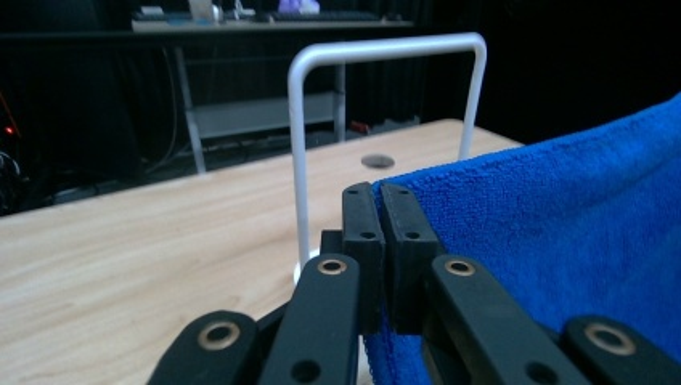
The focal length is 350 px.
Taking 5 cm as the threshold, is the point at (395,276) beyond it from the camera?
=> yes
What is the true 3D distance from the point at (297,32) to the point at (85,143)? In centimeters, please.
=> approx. 106.8 cm
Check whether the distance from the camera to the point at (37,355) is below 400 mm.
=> yes
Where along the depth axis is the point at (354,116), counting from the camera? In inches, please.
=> approx. 97.8 in
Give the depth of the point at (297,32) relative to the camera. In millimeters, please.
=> approx. 1054 mm
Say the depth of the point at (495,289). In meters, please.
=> approx. 0.063 m
